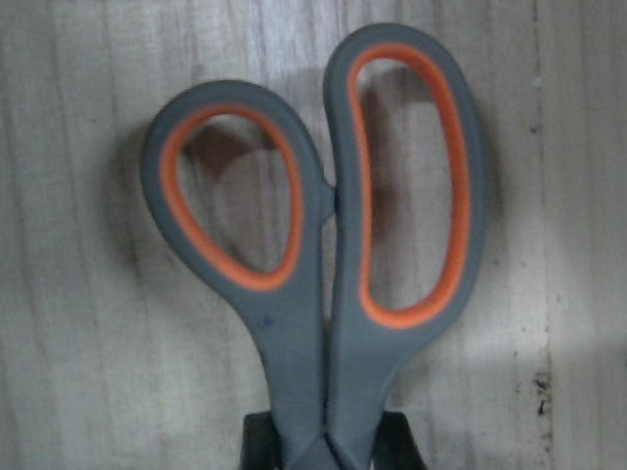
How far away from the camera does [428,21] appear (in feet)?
0.50

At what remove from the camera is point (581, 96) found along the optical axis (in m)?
0.14

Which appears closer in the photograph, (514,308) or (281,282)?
(281,282)

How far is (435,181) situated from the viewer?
0.520 feet

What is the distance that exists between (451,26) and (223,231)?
0.08 meters

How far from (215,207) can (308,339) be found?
0.140 feet

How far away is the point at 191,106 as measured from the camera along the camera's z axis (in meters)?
0.14

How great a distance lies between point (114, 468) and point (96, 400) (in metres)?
0.02

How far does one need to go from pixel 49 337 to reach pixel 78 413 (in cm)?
2.2

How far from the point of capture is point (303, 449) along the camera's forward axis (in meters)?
0.14

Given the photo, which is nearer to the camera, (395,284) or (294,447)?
(294,447)

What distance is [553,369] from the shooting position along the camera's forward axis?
6.63 inches

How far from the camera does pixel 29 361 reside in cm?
15.2

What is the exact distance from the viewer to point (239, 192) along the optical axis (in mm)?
153

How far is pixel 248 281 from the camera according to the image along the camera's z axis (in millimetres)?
136

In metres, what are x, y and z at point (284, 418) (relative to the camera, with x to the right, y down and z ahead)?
(-0.007, 0.042, 0.138)

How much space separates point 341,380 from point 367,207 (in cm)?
4.0

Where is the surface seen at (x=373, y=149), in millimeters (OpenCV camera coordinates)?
(16, -22, 157)

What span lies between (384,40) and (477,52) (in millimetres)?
29

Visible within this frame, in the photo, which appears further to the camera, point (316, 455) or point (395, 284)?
point (395, 284)

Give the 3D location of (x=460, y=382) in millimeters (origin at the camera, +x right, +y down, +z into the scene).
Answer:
(40, 41, 167)
